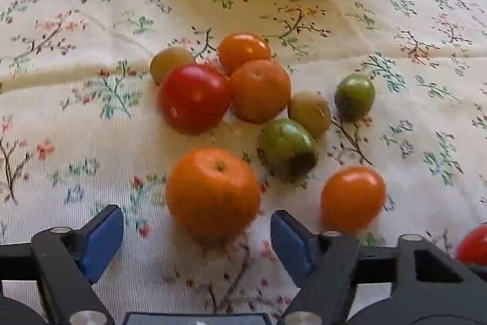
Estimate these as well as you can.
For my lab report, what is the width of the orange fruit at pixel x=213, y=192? Best guess: 0.041 metres.
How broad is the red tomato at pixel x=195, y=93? Somewhere near 0.039 metres.
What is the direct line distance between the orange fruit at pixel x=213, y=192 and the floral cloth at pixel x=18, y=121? Looks like 0.132 metres.
